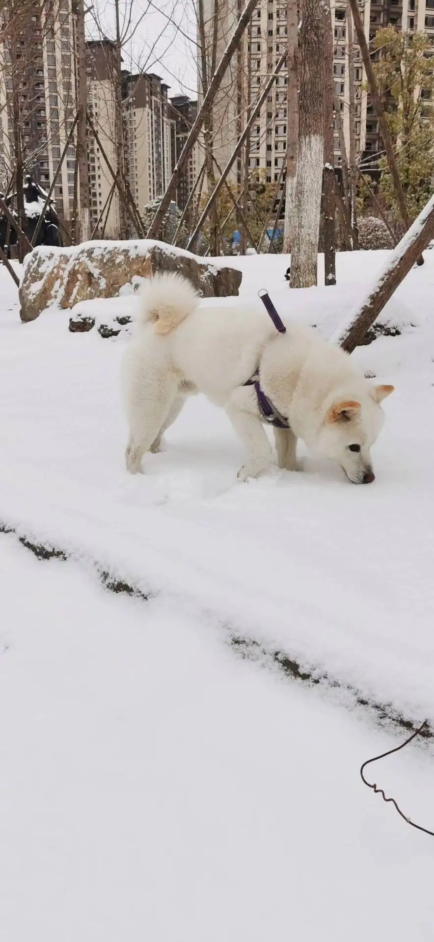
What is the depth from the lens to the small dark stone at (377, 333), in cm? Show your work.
Opposite edges: (359, 343), (400, 331)
Real span across the line of sight ≈ 33.4 cm
Span in the image = √((400 − 359)² + (343 − 331)²) = 43 px
Focal length ≈ 590 px
Depth = focal length × real span / span in the image = 590 × 33.4 / 43 = 458.3 cm
